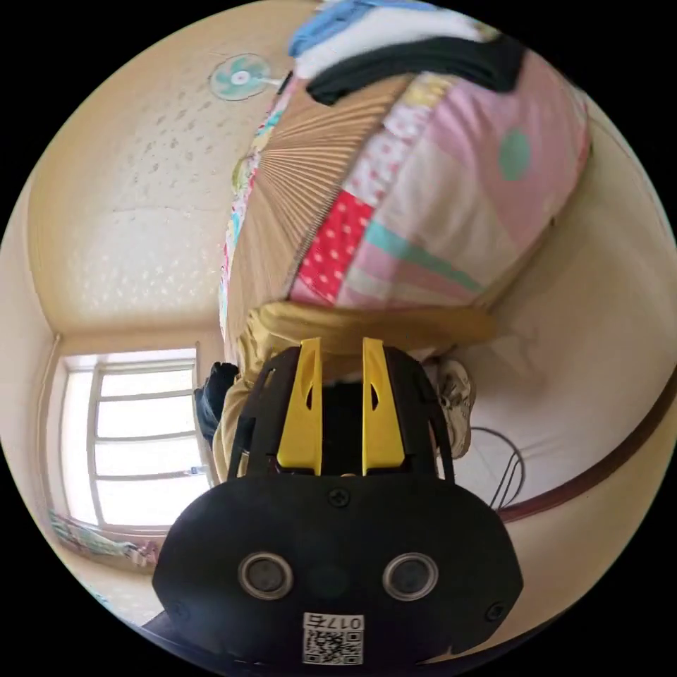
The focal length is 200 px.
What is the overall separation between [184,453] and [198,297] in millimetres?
1618

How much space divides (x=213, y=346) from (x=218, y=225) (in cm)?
131.9

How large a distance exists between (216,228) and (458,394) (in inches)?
78.52

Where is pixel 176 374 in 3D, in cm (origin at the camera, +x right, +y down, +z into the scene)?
(-194.1, 36.4, 188.1)

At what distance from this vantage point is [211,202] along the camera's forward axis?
1146 millimetres

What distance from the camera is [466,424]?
47.1 centimetres

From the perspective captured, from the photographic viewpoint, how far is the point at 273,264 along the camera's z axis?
0.394 metres

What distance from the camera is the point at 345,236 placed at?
205mm

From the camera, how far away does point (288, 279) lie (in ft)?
1.053

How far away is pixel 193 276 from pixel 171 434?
1.613 m

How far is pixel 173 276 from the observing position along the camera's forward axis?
1.467 metres

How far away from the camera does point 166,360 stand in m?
1.844

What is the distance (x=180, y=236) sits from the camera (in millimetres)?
1230

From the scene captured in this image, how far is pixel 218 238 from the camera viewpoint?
4.656 ft

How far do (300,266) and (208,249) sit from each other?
1791mm

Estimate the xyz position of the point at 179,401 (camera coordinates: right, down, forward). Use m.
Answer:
(-1.754, 0.630, 1.704)

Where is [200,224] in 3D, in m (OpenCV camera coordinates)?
(-1.170, -1.014, 1.247)
